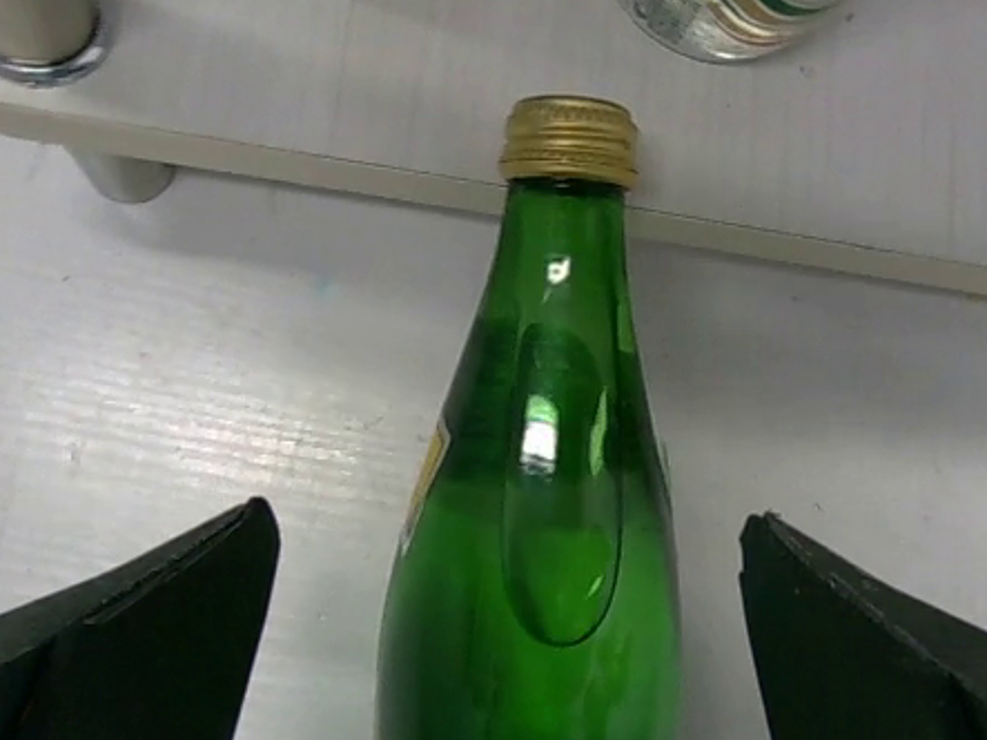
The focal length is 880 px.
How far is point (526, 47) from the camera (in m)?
0.201
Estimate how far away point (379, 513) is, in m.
0.243
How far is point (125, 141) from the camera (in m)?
0.190
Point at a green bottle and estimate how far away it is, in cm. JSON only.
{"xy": [526, 625], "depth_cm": 16.5}
